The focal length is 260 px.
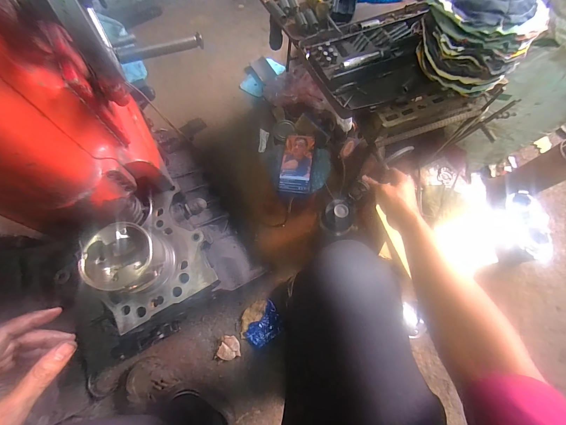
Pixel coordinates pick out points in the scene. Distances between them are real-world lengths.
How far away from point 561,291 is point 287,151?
87.6cm

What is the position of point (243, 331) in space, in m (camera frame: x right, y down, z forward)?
(-0.103, 0.310, 0.672)

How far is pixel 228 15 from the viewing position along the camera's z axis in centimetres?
110.1

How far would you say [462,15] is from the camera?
1.305 ft

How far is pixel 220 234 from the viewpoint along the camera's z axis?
63.5 centimetres

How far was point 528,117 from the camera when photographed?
0.722 meters

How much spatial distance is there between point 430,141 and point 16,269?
3.924 feet

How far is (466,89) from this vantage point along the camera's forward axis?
48.4cm

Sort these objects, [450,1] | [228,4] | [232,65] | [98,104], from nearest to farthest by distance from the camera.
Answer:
[98,104], [450,1], [232,65], [228,4]

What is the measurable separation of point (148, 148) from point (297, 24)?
1.371 ft

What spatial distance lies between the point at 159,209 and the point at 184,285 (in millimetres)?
141

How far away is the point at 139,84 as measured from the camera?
0.532m

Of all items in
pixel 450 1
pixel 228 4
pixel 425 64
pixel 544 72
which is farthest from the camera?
pixel 228 4

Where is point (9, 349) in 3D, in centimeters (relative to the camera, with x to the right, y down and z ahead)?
(-25.9, 12.9, 24.3)

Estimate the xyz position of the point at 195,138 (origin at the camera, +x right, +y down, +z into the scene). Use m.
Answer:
(-0.251, -0.214, 0.740)

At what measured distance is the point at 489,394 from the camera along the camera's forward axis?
24.6 cm

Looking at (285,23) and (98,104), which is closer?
(98,104)

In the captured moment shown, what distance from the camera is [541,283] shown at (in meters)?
0.750

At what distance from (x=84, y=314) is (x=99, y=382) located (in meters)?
0.167

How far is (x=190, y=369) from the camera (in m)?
0.645

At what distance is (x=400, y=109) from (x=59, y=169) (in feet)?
1.800

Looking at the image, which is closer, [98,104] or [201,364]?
[98,104]
